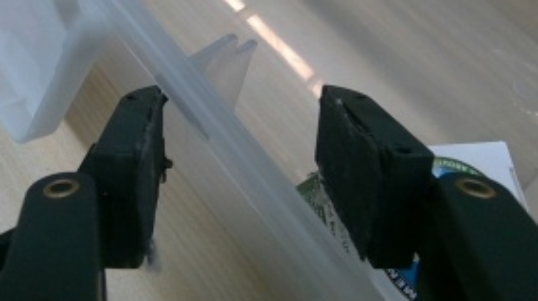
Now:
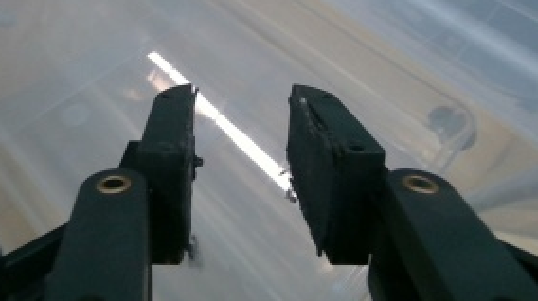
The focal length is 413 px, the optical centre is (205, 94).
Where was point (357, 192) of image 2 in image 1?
on the gripper
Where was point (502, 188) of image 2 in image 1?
out of view
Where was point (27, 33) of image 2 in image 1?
out of view
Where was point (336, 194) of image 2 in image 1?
on the gripper
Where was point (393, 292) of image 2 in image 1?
on the gripper
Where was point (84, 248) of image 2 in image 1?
on the gripper
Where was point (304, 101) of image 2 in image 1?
on the gripper
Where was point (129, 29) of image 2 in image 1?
out of view
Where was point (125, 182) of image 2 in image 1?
on the gripper
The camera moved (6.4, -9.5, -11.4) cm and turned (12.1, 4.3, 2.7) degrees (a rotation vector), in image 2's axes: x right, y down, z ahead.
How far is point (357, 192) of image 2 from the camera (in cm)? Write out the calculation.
Match in image 1: it moves with the camera, so can't triangulate
Depth by eye ≈ 7.6 cm
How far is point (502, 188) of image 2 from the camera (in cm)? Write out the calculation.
Match in image 1: out of view, so can't triangulate
Depth by eye ≈ 36.5 cm
